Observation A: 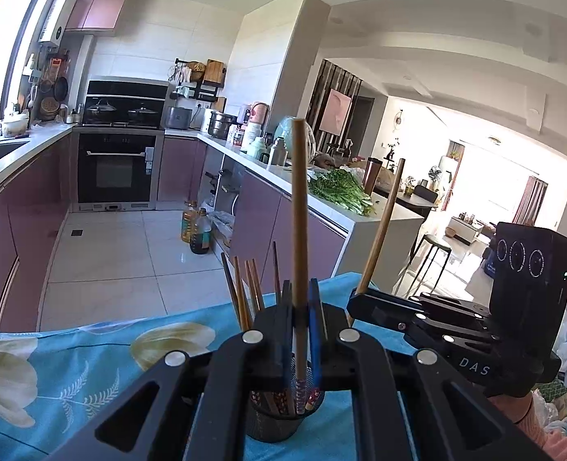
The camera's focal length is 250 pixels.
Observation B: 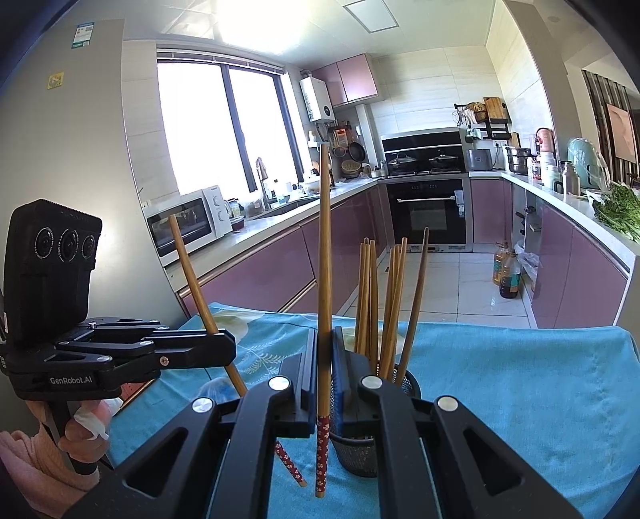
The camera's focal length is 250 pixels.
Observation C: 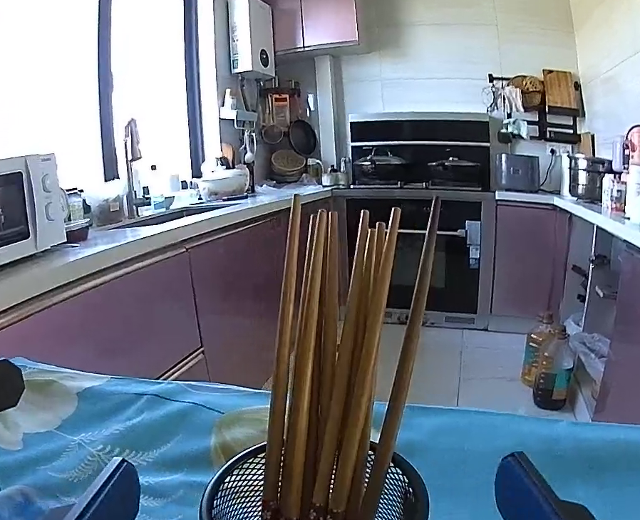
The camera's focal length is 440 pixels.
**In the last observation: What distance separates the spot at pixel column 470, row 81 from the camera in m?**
2.59m

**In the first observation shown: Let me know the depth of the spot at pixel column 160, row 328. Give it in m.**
0.31m

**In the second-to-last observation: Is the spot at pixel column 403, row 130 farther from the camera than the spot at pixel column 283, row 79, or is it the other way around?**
the spot at pixel column 403, row 130

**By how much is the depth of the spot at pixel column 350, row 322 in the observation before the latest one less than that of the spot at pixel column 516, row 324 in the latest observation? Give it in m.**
1.88m

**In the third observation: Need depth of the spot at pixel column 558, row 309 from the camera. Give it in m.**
2.12m

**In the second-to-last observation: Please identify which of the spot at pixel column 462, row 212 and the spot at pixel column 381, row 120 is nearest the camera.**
the spot at pixel column 462, row 212

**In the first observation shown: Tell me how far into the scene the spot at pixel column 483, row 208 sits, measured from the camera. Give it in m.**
4.01m

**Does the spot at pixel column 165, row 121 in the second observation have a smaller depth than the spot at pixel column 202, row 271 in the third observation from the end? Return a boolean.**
true

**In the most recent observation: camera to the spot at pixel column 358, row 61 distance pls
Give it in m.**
2.79m

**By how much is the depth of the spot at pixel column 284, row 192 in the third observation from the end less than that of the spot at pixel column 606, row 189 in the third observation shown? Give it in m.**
0.43m

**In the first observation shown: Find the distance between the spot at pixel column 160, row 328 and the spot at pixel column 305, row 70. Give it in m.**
1.95m

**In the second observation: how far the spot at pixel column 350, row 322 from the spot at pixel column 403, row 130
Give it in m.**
2.73m

